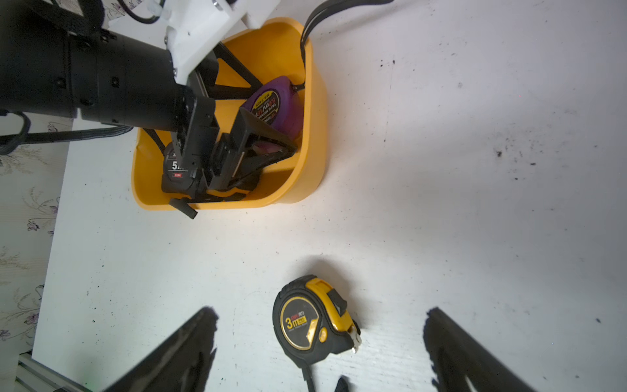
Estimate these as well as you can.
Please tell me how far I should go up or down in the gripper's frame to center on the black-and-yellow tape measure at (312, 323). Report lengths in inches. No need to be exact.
Move the gripper 3in down.

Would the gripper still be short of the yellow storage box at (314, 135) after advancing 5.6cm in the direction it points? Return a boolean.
True

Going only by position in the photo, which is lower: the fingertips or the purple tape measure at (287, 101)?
The fingertips are lower in the photo.

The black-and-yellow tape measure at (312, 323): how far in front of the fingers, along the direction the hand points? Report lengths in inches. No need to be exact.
2in.

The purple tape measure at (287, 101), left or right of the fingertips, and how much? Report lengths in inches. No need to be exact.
From here, 1in left.

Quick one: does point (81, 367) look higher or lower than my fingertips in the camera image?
In the camera image, point (81, 367) appears lower than the fingertips.

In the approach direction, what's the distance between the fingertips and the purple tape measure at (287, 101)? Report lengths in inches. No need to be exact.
7in.

